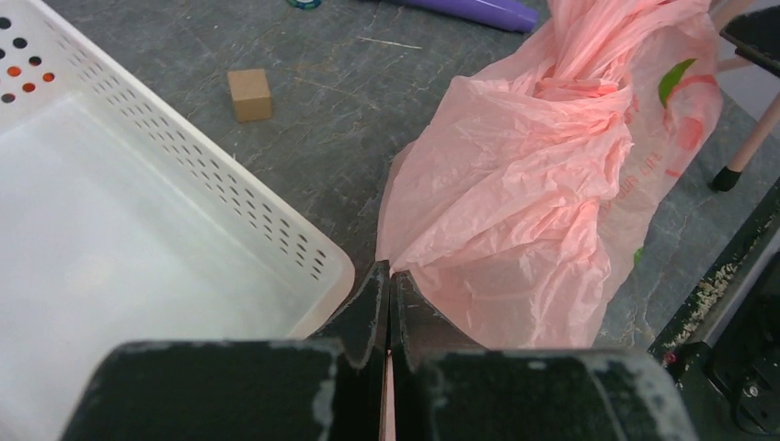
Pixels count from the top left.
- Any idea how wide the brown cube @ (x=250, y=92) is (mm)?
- About 30 mm.
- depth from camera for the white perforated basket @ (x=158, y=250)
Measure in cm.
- About 28.7 cm.
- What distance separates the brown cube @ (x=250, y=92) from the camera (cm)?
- About 32.5 cm.
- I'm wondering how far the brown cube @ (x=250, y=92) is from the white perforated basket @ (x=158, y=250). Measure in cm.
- About 14.3 cm.
